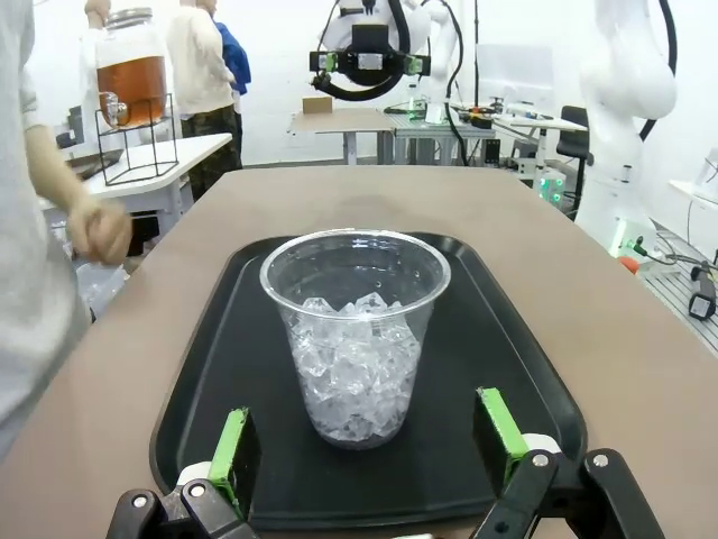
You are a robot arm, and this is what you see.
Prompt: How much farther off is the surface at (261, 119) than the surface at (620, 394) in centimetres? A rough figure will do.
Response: 356 cm

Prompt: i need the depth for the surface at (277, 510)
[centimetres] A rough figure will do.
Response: 20 cm

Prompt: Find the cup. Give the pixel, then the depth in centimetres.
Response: (355, 337), 18 cm

